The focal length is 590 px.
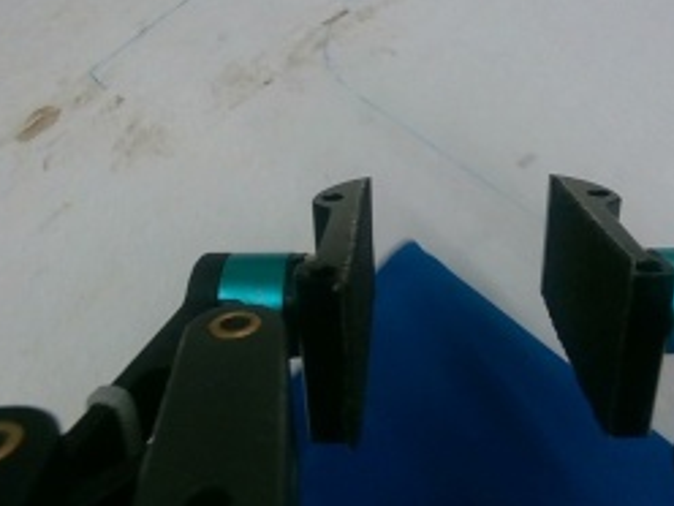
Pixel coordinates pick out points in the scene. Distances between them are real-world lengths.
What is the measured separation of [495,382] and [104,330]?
0.10 metres

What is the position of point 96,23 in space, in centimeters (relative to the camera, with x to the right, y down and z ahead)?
(-9.0, -8.7, 23.0)

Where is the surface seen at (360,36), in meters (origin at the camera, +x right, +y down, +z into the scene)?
(0.008, -0.070, 0.190)

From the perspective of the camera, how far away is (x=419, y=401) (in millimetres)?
130

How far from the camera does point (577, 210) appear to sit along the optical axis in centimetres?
9.1

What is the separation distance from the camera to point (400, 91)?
0.573ft

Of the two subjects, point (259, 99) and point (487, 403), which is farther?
point (259, 99)

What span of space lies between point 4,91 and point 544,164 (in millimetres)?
191

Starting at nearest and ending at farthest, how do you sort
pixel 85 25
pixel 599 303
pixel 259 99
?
1. pixel 599 303
2. pixel 259 99
3. pixel 85 25

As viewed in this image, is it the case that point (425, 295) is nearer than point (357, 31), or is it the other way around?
point (425, 295)

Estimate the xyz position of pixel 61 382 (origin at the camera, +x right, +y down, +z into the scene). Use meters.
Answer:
(-0.069, 0.032, 0.157)

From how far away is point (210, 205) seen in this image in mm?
172

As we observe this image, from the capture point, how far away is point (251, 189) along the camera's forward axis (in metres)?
0.17

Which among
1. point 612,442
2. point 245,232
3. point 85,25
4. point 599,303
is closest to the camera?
point 599,303

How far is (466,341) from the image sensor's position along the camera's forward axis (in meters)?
0.13

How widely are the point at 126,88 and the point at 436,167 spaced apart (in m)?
0.11

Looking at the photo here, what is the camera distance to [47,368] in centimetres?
16.0

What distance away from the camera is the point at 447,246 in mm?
146

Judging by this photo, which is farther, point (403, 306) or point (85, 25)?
point (85, 25)

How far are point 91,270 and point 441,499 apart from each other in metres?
0.11

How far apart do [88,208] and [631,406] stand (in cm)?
15.9

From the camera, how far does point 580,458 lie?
116mm

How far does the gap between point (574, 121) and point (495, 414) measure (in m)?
0.08
